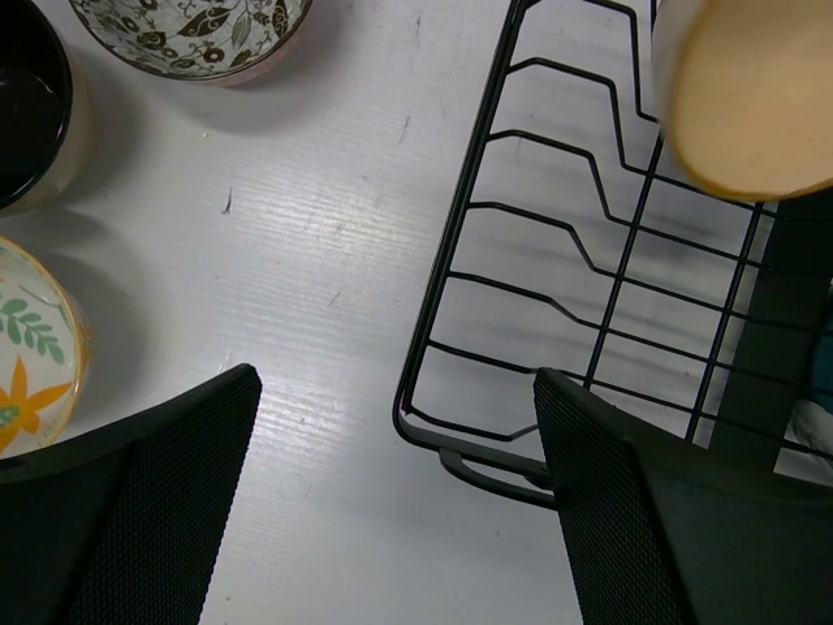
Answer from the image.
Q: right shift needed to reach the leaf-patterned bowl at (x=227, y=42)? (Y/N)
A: N
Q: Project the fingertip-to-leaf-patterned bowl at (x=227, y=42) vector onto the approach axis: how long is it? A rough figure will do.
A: roughly 20 cm
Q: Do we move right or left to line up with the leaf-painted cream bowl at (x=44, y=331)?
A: left
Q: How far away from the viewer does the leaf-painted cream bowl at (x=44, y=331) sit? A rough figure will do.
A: roughly 27 cm
